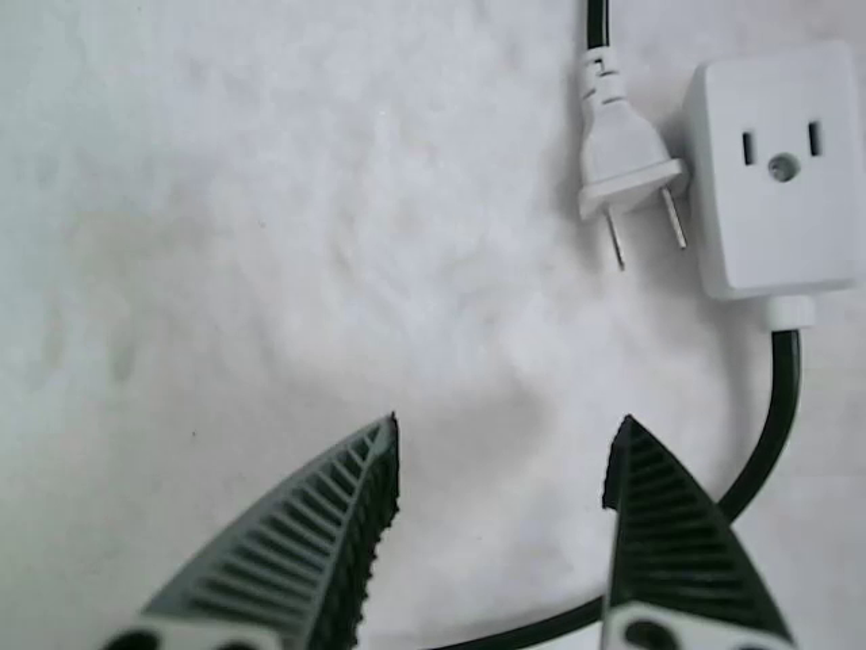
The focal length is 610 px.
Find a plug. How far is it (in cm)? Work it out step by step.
Location: (629, 169)
Edges: (581, 158), (670, 158)
Apparent span = 670 - 581 = 89 px
Real span ≈ 1.8 cm
Distance = focal length · real span / apparent span = 610 · 1.8 / 89 = 12.3 cm
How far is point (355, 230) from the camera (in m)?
0.14
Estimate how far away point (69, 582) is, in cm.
15.6
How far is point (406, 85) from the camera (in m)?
0.14
